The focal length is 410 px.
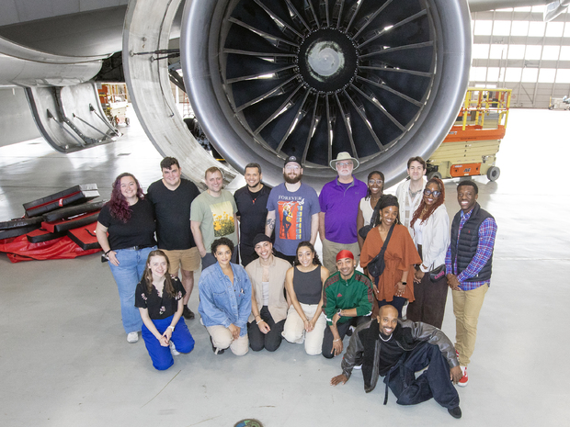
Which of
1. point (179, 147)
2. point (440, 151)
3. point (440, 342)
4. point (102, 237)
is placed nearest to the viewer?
point (440, 342)

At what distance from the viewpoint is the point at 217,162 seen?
431 cm

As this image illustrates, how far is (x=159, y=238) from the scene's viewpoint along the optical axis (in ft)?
10.6

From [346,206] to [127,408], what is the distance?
2029 mm

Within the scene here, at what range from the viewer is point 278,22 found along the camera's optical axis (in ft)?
11.9

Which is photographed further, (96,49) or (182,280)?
(96,49)

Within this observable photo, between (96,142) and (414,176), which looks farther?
(96,142)

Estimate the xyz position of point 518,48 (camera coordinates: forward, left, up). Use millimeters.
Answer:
(37634, -21335, 15140)

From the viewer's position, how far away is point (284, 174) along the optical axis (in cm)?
319

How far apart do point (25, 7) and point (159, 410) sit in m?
3.82

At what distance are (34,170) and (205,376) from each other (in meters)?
8.35

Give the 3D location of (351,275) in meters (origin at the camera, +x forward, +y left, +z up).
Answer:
(2.84, -0.46, -0.43)

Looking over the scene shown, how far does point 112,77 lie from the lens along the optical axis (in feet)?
26.6

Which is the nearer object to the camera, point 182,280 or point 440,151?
point 182,280

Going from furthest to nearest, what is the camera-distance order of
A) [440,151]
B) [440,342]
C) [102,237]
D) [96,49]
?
[440,151], [96,49], [102,237], [440,342]

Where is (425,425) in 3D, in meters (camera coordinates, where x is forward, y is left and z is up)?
(2.22, -0.76, -1.15)

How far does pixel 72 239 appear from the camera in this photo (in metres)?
4.69

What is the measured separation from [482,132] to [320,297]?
6.34 meters

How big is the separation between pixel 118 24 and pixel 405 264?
4240mm

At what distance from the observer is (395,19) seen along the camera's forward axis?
360cm

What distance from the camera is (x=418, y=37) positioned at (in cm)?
350

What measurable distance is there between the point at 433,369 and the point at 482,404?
0.34m

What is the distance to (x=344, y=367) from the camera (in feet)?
8.40
